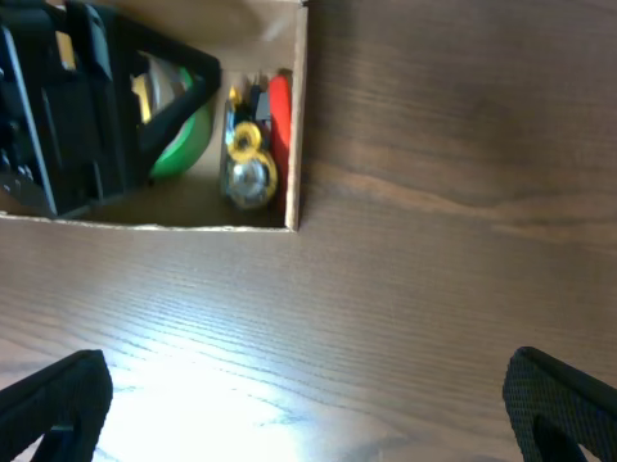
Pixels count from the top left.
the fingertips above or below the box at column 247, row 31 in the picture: below
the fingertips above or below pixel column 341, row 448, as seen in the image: above
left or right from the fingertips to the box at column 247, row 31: left
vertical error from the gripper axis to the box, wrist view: up 3.0 inches
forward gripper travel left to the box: 9.3 inches
